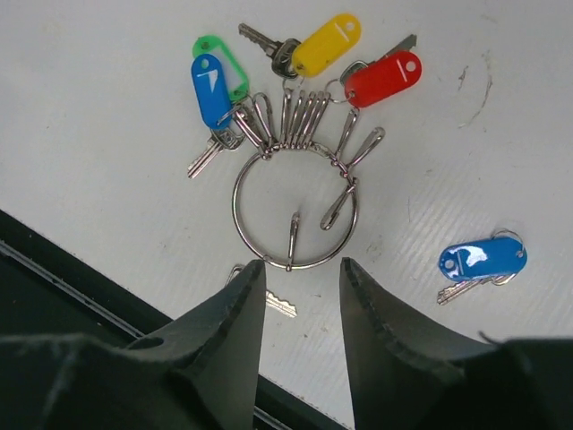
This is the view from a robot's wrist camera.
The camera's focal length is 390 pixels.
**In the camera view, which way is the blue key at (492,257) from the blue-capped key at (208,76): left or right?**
right

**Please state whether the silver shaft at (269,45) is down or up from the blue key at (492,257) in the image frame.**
up

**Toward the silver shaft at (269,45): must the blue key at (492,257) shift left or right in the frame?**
left

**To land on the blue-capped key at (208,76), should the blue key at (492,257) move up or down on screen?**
up

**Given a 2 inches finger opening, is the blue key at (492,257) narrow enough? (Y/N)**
Y

